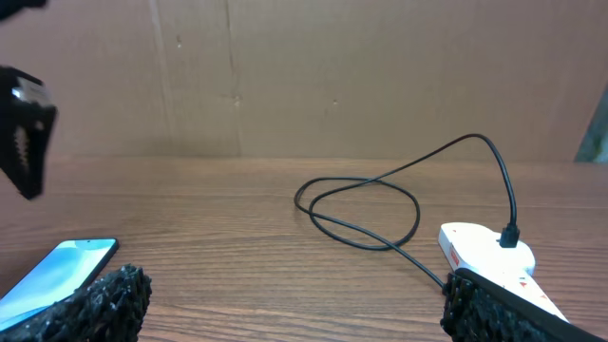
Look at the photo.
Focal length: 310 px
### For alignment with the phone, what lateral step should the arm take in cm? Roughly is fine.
left by 26 centimetres

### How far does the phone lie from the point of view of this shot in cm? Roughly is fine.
34 centimetres

